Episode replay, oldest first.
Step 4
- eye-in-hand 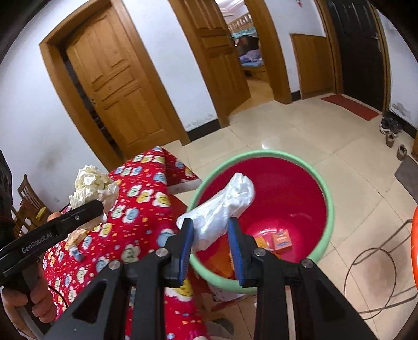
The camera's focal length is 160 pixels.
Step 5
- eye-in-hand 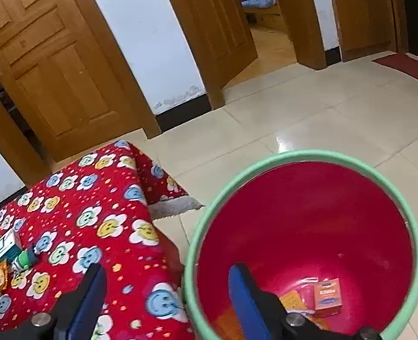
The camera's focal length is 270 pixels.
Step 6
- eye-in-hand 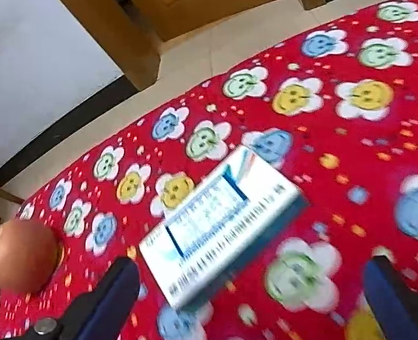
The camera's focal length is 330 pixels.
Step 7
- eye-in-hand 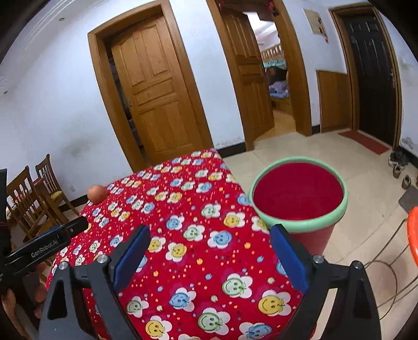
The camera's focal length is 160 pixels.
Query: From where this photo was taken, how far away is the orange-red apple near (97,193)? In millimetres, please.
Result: 455 mm.
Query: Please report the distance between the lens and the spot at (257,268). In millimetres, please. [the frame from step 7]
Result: 183 mm.
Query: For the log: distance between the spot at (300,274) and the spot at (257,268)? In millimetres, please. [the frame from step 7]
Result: 139 mm.
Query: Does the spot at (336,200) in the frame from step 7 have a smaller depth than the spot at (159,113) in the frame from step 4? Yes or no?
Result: Yes.
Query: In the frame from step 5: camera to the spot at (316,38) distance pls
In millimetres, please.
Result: 1663 mm.
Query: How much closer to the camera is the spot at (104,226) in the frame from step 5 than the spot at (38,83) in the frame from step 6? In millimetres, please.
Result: 1206 mm.
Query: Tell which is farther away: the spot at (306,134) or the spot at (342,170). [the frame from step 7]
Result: The spot at (306,134).
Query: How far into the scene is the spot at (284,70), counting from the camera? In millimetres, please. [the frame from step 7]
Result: 2713 mm.
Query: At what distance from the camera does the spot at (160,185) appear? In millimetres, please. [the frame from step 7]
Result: 450 mm.
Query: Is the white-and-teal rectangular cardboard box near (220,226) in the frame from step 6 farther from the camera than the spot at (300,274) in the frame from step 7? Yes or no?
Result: Yes.
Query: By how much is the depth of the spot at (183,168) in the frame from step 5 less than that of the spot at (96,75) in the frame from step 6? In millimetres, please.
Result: 199 mm.
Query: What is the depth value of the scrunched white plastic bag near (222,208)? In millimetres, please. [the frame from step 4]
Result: 120 mm.
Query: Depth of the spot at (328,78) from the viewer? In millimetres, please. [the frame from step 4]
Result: 1418 mm.
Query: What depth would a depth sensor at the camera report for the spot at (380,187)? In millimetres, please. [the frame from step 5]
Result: 241 mm.
